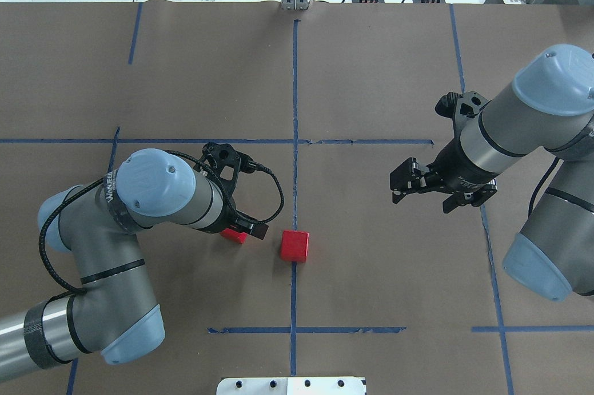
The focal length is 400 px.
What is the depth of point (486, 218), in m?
0.83
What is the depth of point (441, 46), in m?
0.99
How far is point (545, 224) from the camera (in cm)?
43.8
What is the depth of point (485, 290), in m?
0.79
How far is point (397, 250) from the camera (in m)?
0.81
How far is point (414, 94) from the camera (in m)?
0.94
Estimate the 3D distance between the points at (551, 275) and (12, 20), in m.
1.28
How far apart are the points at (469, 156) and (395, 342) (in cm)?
41.6
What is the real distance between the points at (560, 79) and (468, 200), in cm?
28.0
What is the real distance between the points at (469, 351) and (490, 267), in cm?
16.8
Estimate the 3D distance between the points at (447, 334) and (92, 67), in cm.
99.2
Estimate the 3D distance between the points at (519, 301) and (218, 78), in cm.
80.9
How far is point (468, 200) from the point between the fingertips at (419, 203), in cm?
7.6
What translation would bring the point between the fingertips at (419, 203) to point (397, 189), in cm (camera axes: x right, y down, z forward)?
-5.2, -2.4, -6.1
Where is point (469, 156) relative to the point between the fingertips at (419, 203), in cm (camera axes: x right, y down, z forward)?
1.3, -6.5, -16.7
